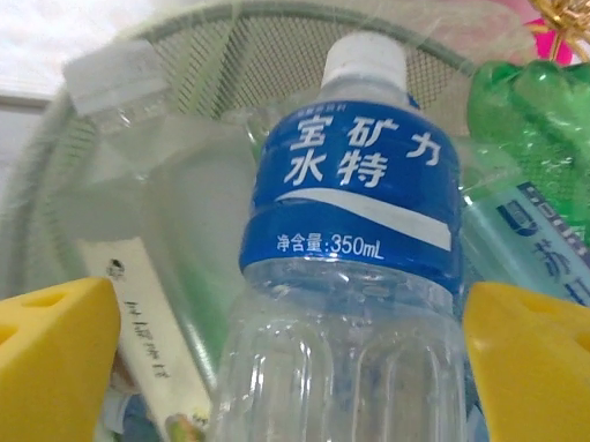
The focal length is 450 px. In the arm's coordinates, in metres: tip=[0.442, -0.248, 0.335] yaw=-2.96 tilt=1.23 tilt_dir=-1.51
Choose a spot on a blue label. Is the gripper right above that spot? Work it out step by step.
Blue label: pixel (352, 201)
Going straight down, the gripper lands at: (276, 322)
Gap right in the picture ≈ 0.013 m
Gap up in the picture ≈ 0.026 m
Picture right, in the arm's axes = (cos(yaw), sin(yaw)) = (cos(-2.96), sin(-2.96)) = (-0.984, -0.181)
Picture up, in the arm's axes = (-sin(yaw), cos(yaw)) = (0.181, -0.984)
Move = gap right × picture right + gap up × picture up = 0.013 × (-0.984, -0.181) + 0.026 × (0.181, -0.984) = (-0.008, -0.028) m
New position = tip + move = (0.442, -0.248) + (-0.008, -0.028) = (0.434, -0.276) m
Length of the move = √((-0.008)² + (-0.028)²) = 0.029 m
Lined up (within 0.02 m)? 0.029 ≥ 0.02, so no
